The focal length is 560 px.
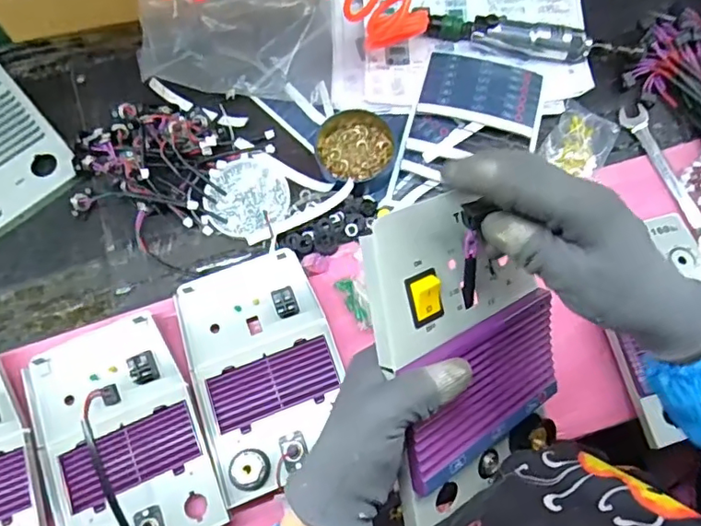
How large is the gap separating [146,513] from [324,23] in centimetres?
60.9

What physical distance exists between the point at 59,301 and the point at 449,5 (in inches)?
24.39

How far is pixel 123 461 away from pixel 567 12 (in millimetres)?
765

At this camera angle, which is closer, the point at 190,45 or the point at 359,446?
the point at 359,446

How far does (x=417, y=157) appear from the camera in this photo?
2.218ft

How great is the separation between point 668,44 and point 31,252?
32.73 inches

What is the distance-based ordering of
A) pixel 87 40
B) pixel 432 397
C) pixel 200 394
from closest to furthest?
1. pixel 432 397
2. pixel 200 394
3. pixel 87 40

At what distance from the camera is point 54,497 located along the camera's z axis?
576 millimetres

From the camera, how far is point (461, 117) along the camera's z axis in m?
0.689

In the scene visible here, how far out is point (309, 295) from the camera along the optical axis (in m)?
0.616

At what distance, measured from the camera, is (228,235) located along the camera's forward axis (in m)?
0.667

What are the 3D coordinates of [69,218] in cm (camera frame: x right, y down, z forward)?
(-33.0, -5.3, 69.1)

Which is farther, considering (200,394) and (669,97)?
(669,97)

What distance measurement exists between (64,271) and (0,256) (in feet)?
0.269

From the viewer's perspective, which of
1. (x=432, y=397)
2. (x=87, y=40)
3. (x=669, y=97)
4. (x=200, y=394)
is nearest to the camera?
(x=432, y=397)

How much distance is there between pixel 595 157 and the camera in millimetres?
665

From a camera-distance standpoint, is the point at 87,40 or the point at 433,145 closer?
the point at 433,145

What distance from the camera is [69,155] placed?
70.2 centimetres

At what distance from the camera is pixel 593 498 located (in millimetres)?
325

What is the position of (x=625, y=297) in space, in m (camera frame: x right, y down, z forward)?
(0.152, 0.019, 0.295)

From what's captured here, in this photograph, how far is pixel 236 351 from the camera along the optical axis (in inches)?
24.16

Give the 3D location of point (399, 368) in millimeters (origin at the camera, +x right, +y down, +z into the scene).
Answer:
(30, 64, 335)

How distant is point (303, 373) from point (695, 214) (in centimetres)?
49.7
